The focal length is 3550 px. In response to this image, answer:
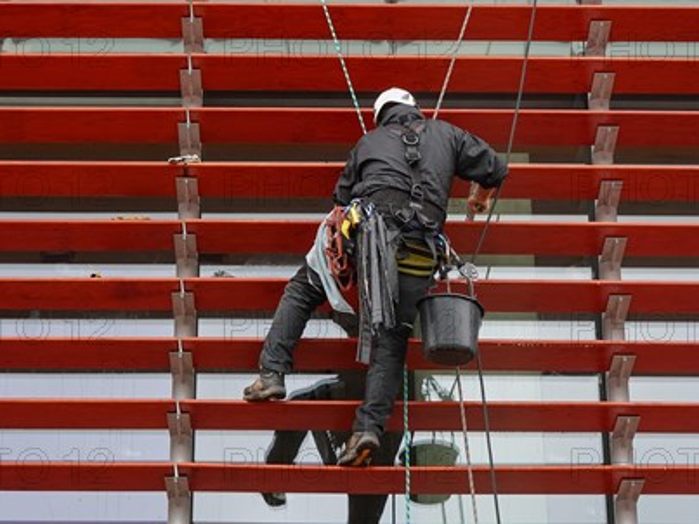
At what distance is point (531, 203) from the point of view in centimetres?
1630

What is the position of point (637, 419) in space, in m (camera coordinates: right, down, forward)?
(1.13, 0.62, 13.94)

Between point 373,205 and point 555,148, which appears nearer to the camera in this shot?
point 373,205

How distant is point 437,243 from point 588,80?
1.77 m

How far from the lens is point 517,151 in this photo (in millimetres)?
16067

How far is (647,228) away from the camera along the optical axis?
47.7ft

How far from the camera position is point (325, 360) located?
1411cm

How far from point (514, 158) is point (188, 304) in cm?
243

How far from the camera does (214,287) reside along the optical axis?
46.7ft

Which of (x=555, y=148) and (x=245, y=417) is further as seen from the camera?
(x=555, y=148)

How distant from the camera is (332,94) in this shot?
16.7 metres

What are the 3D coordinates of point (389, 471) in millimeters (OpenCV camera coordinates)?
(152, 799, 13560)

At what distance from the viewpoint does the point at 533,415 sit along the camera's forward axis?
1392 cm

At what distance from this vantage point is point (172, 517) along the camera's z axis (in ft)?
44.7

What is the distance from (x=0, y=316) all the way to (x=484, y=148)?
273 cm

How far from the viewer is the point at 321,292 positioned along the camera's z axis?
13.9 m

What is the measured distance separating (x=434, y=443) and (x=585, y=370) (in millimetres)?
795

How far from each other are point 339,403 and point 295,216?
2.50m

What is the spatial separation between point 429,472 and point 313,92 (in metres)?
3.43

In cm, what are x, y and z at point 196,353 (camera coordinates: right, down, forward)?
(-60, 36, 1406)
